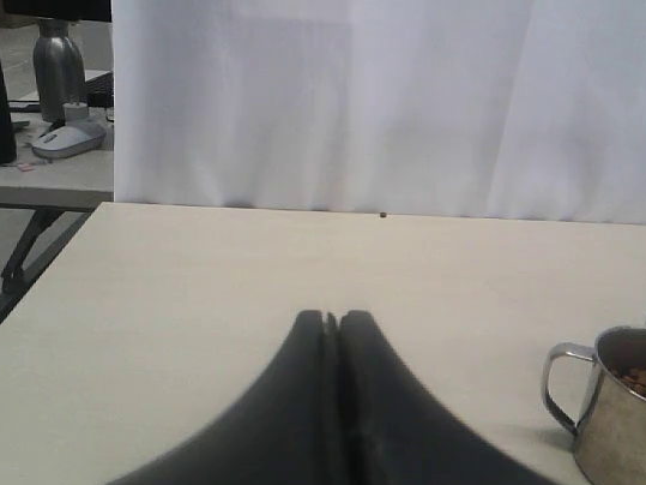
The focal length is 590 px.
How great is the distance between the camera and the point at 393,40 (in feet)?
1.960

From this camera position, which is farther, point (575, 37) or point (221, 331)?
point (575, 37)

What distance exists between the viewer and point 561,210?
0.686m

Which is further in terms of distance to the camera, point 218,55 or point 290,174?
point 290,174

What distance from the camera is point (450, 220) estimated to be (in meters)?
0.685

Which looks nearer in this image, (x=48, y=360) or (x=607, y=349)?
(x=607, y=349)

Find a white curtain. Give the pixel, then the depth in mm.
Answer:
[380,81], 617 mm

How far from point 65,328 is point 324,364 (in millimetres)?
437

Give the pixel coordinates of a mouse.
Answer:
(68, 139)

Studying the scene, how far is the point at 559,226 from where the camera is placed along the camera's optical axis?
0.680 meters

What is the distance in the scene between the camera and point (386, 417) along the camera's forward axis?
7.6 cm

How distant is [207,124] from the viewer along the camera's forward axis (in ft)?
2.105

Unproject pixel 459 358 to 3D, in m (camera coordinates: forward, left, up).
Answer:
(0.459, -0.106, -0.090)

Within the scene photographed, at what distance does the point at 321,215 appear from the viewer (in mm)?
680

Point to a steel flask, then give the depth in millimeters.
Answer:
[61, 64], 932 millimeters

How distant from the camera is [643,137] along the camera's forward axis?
0.644 m

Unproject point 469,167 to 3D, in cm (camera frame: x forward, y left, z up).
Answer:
(66.2, -16.6, 8.5)

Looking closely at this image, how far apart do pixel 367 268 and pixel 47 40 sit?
0.666 metres

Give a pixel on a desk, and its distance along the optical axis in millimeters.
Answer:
[34, 179], 764 millimeters

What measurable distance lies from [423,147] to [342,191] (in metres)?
0.105

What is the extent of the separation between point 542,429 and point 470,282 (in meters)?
0.185

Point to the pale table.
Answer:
(201, 273)
